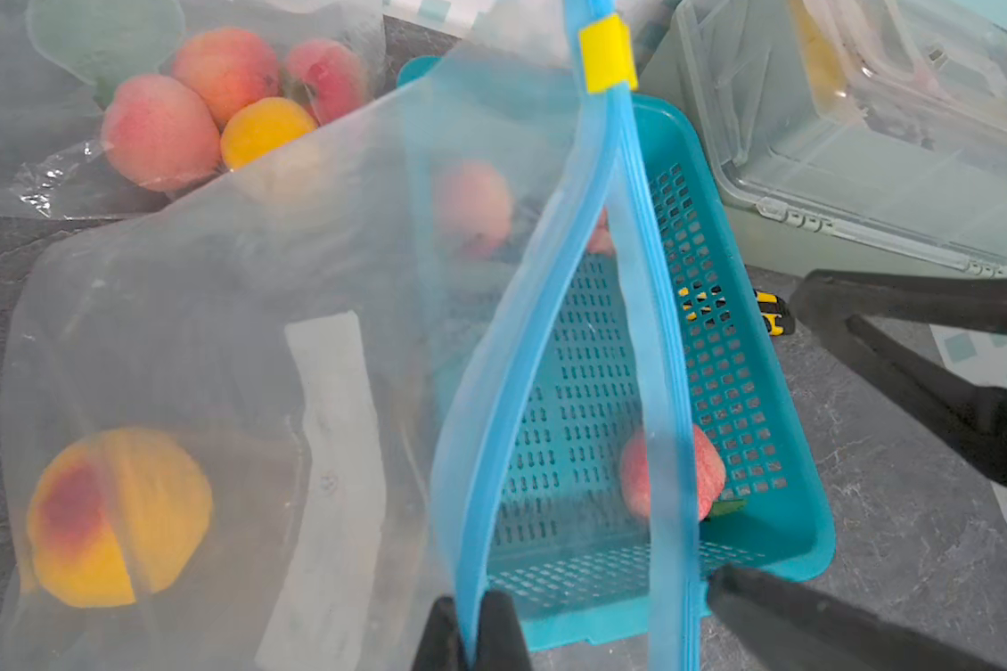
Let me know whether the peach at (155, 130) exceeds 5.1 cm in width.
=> Yes
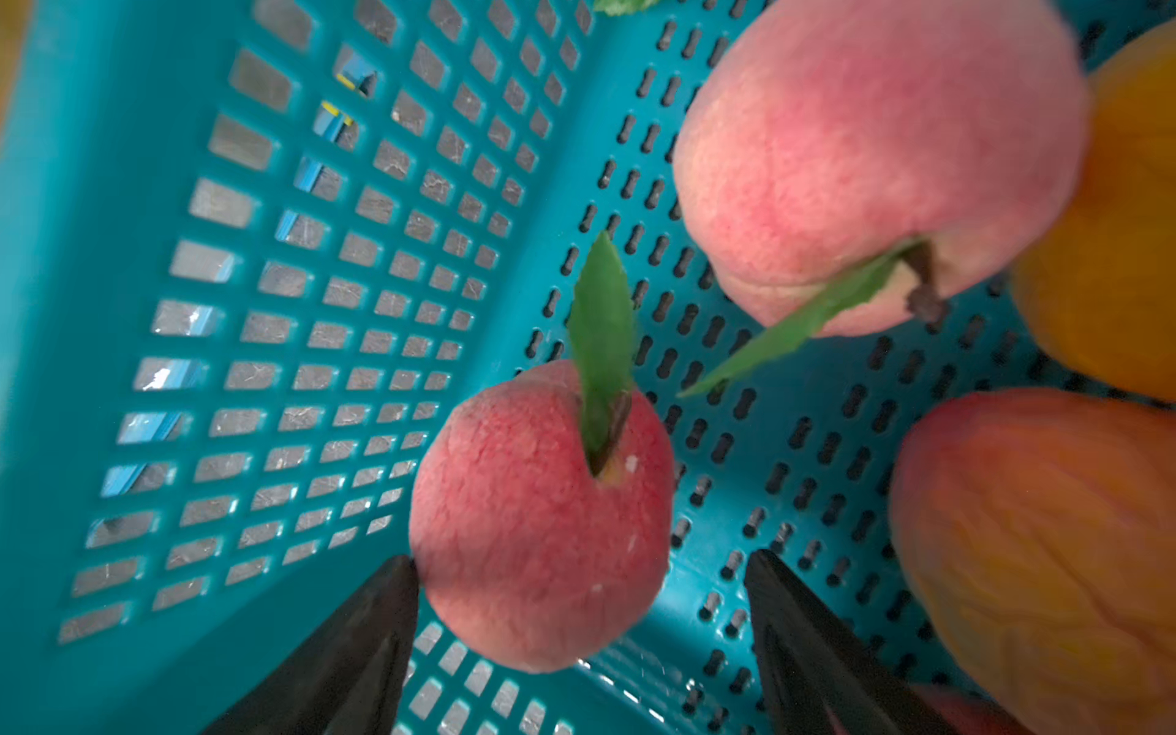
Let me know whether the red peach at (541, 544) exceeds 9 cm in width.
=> No
